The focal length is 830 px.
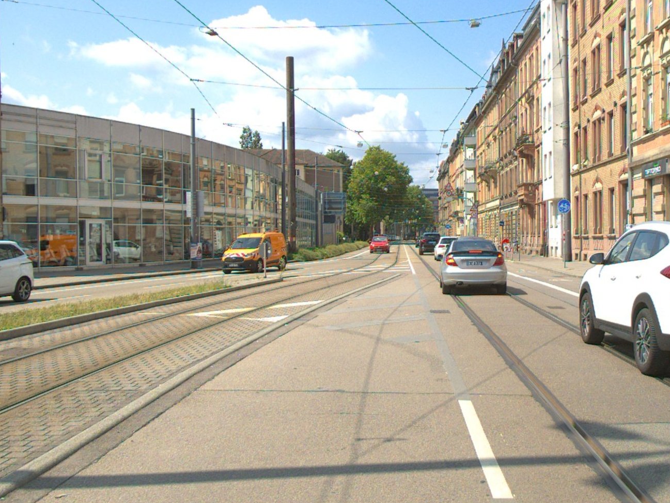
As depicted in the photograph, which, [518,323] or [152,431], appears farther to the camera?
[518,323]

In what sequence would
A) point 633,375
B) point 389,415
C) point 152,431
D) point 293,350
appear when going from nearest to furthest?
point 152,431 < point 389,415 < point 633,375 < point 293,350

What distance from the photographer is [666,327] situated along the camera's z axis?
839 centimetres

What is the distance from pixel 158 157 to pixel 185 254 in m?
5.50

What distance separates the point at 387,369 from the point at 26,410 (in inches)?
147

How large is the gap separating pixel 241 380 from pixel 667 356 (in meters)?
4.45

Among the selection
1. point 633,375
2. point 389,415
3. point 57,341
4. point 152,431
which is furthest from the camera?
point 57,341

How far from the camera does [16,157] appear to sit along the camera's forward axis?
39.2 meters

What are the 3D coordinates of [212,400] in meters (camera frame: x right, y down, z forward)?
(-1.13, 1.31, 7.87)

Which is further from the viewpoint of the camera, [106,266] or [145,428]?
[106,266]

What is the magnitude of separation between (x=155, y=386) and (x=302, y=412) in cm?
202

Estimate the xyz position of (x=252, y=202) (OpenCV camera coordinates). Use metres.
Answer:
(-5.90, -3.38, 60.61)

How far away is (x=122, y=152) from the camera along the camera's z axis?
4533 centimetres

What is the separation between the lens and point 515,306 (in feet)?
56.1

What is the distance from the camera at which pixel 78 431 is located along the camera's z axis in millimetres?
6842

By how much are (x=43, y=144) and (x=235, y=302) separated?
25389mm

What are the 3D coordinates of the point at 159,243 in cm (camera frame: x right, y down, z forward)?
(-1202, -56, 5848)

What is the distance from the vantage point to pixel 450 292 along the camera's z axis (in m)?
21.7

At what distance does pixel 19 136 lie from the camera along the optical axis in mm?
39241

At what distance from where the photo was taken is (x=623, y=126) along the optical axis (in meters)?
34.9

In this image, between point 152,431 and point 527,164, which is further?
point 527,164

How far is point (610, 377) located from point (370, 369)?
8.57ft

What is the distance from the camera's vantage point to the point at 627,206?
35.2m
